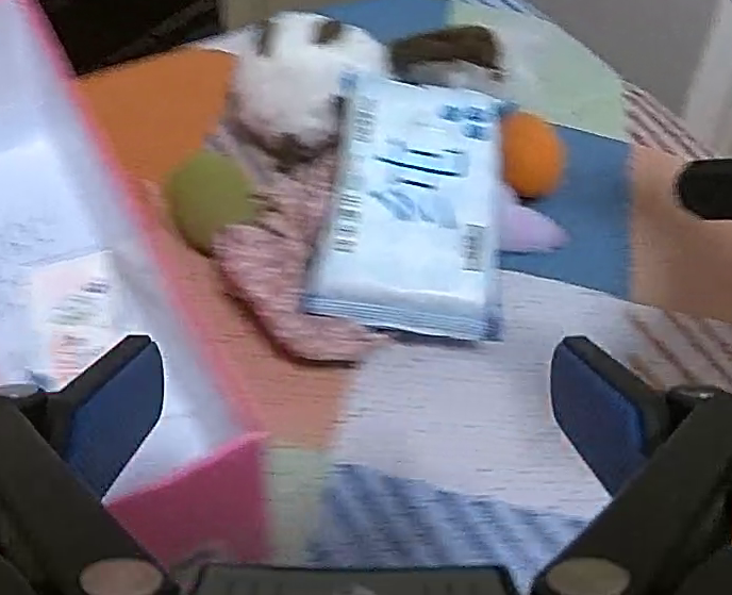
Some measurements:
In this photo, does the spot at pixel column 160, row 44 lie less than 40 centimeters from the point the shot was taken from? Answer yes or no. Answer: No
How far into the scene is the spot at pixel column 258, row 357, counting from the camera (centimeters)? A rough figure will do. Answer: 35 centimeters, roughly.
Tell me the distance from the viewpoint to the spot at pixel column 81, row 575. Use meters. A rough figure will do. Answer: Somewhere near 0.06 meters.
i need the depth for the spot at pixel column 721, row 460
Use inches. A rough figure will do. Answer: It's 3 inches away.
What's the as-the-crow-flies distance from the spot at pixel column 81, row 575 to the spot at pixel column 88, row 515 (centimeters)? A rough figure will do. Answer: Somewhere around 1 centimeter.
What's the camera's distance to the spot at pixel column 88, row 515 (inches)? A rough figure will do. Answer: Roughly 3 inches.
